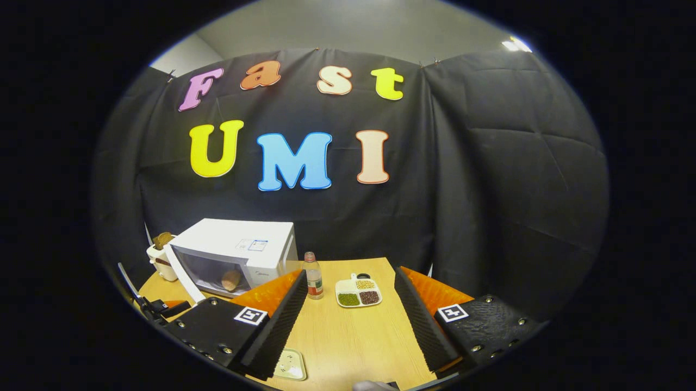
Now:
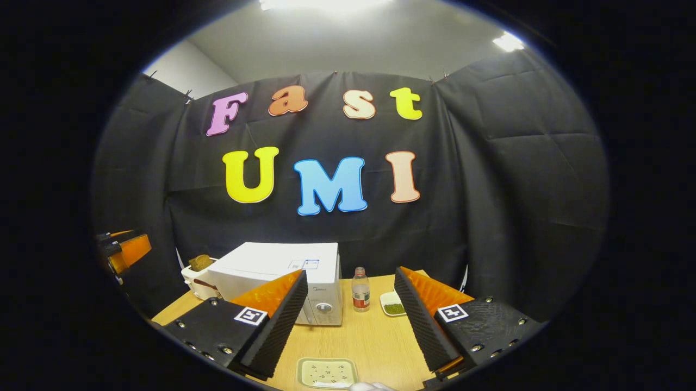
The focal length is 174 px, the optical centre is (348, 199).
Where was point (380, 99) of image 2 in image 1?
[360, 76]
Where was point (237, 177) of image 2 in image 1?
[201, 151]
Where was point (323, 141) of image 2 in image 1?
[291, 115]
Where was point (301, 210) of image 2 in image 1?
[262, 186]
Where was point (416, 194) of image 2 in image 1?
[385, 176]
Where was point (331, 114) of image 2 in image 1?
[303, 89]
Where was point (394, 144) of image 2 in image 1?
[367, 122]
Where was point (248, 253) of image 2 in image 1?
[203, 231]
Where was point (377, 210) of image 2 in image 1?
[341, 190]
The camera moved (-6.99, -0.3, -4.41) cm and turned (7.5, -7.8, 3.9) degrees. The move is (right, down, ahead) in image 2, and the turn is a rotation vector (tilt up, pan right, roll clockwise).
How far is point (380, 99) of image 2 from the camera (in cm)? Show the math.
In image 1: (360, 76)
Lens distortion: too large to triangulate
Depth: about 84.7 cm
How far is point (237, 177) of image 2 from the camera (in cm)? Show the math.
In image 1: (201, 151)
Lens distortion: too large to triangulate
Depth: about 77.6 cm
